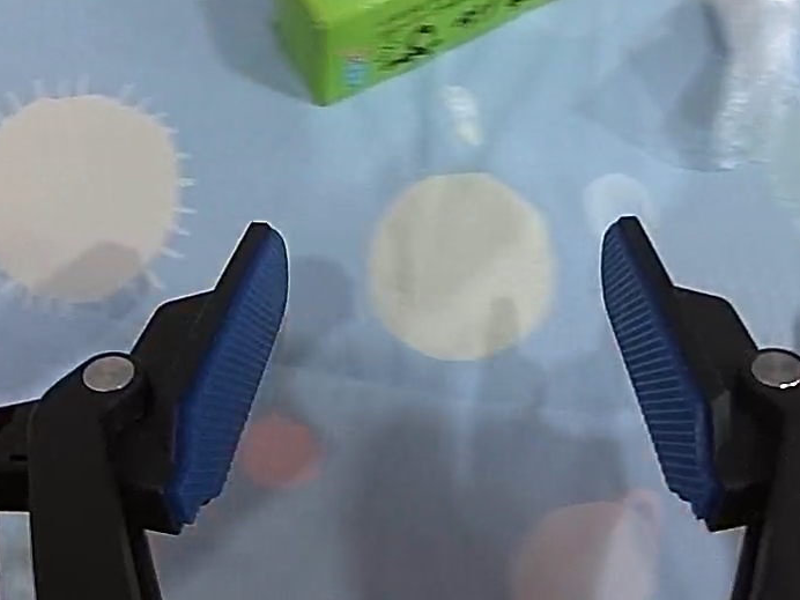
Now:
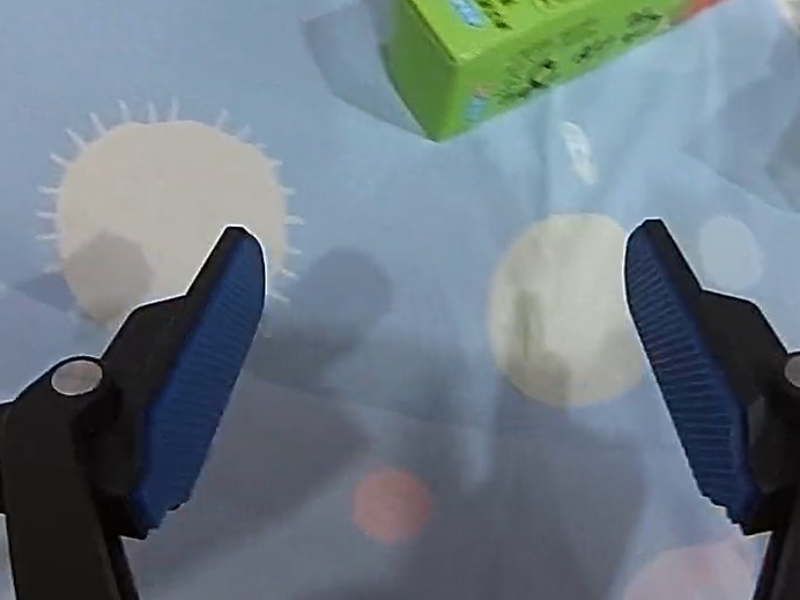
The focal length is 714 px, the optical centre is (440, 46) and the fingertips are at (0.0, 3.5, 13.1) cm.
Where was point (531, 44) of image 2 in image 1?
[402, 9]
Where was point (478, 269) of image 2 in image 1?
[360, 227]
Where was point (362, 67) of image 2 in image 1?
[253, 40]
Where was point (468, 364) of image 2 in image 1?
[353, 319]
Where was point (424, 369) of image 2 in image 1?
[310, 324]
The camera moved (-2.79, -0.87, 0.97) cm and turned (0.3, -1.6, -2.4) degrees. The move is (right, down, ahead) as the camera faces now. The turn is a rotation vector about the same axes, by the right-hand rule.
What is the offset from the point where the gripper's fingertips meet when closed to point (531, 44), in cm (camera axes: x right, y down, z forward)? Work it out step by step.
In image 1: (402, 9)
Lens distortion: small
Corrected for the turn = (402, 9) rotated by (-0.3, 1.6, 2.4) degrees = (423, 12)
Parallax in x = 423 - 531 = -108 px
Pixels from centre = 423 - 440 = -17 px
Depth = (focal length · move right - pixels from centre · move ahead) / parallax = (714 · (-2.79) - (-17) · 0.97) / (-108) = (-1992.06 - (-16.49)) / (-108) = -1975.57 / (-108) = 18.3 cm
Right of the camera = (x - centre x) · depth / focal length = (531 - 440) · 18.3 / 714 = 2.3 cm
Down from the camera = (y - centre y) · depth / focal length = (44 - 46) · 18.3 / 714 = -0.1 cm
From the fingertips = (right, down, depth) - fingertips = (2.3, -0.1, 18.3) - (0.0, 3.5, 13.1) = (2.3, -3.6, 5.2) cm
Between the fingers? no
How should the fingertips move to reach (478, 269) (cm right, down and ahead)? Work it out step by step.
In image 1: (360, 227)
Lens distortion: small
Corrected for the turn = (360, 227) rotated by (-0.3, 1.6, 2.4) degrees = (372, 227)
Parallax in x = 372 - 478 = -106 px
Pixels from centre = 372 - 440 = -68 px
Depth = (focal length · move right - pixels from centre · move ahead) / parallax = (714 · (-2.79) - (-68) · 0.97) / (-106) = (-1992.06 - (-65.96)) / (-106) = -1926.1 / (-106) = 18.2 cm
Right of the camera ≈ 1.0 cm
Down from the camera ≈ 5.9 cm
From the fingertips = (right, down, depth) - fingertips = (1.0, 5.9, 18.2) - (0.0, 3.5, 13.1) = (1.0, 2.4, 5.1) cm
Between the fingers? no
